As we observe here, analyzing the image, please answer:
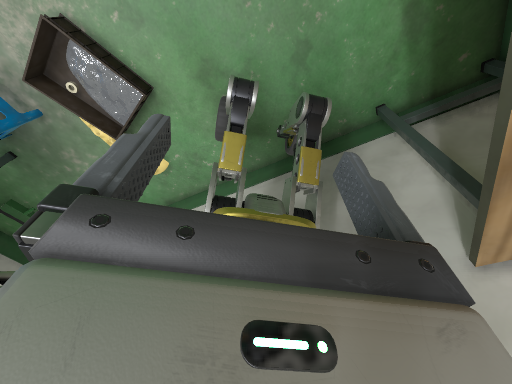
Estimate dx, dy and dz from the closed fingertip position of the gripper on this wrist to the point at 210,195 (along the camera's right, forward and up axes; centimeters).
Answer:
(-12.9, 49.2, -3.9)

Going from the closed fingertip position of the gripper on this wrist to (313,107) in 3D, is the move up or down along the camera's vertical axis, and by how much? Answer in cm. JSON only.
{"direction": "up", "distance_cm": 23.5}

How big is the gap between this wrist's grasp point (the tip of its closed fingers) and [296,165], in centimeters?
61.0

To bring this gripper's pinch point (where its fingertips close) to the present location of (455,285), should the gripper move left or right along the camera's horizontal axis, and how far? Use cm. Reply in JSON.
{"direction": "right", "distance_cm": 5.5}

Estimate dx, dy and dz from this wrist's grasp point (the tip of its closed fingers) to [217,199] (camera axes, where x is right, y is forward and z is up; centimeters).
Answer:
(-11.2, 51.0, -5.0)

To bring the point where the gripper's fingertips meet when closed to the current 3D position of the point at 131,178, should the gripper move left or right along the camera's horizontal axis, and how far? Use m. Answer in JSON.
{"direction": "left", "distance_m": 0.053}

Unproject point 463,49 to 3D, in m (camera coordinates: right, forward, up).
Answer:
(0.911, 1.009, 0.626)

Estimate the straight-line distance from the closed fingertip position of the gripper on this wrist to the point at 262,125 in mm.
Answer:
1134

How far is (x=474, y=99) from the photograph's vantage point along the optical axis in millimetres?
1016

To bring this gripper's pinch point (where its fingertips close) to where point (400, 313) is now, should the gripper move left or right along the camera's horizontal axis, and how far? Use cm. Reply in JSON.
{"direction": "right", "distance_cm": 3.2}

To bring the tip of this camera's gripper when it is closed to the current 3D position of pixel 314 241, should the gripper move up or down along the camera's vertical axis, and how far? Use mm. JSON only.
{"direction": "down", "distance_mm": 43}

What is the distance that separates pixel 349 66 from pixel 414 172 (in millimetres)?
556

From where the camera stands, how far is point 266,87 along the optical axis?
111.1 cm

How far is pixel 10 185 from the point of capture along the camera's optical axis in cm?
150.0

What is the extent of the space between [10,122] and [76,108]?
0.286 metres

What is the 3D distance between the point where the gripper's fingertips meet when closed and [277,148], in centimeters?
120.1

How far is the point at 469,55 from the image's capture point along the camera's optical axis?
102.4 centimetres

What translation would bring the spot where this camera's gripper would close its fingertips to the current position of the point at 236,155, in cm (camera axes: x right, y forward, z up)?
(-5.8, 51.7, 7.7)

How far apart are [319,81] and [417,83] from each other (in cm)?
47.0

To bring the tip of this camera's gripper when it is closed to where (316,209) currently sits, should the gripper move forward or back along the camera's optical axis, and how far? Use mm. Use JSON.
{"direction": "forward", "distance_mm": 537}
